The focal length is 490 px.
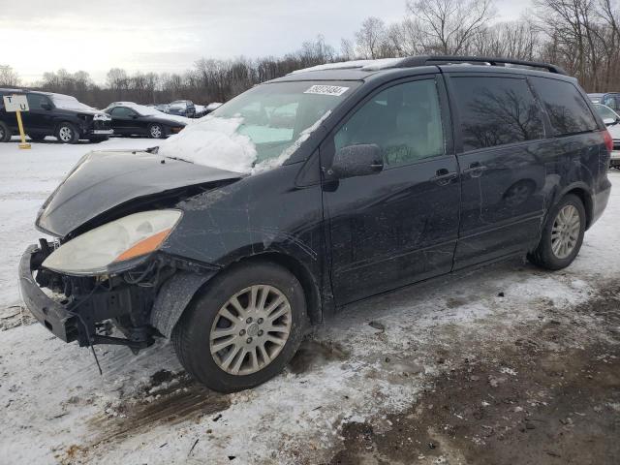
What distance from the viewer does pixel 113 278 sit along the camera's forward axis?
2.53m

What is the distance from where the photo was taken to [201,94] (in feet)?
237

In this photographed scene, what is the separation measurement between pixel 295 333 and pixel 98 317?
1.13 m

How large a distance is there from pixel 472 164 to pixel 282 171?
5.23 feet

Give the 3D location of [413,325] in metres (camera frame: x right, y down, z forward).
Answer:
(0.77, 0.69, 3.64)

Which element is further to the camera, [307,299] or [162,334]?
[307,299]

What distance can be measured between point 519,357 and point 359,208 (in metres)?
1.45

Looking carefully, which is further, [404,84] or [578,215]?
[578,215]

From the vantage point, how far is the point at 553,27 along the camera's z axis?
1556 inches

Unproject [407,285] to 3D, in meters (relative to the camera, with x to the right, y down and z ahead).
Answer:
(0.70, 0.38, 3.52)

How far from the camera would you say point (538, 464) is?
228cm

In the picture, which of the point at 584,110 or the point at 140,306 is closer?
the point at 140,306

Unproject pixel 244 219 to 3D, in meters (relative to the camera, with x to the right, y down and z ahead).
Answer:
(-0.35, -0.07, 2.66)

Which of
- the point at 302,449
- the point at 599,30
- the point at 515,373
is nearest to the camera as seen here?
the point at 302,449

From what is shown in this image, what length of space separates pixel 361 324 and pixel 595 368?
1.54 meters

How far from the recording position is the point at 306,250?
2898 millimetres

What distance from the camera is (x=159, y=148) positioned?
12.5 feet

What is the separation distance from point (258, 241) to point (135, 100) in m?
80.3

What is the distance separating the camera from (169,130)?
19.0m

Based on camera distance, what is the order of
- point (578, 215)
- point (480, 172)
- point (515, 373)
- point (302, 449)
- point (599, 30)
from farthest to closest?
1. point (599, 30)
2. point (578, 215)
3. point (480, 172)
4. point (515, 373)
5. point (302, 449)

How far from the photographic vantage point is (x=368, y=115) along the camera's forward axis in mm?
3178

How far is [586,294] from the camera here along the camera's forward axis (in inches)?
166

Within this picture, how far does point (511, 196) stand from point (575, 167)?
101cm
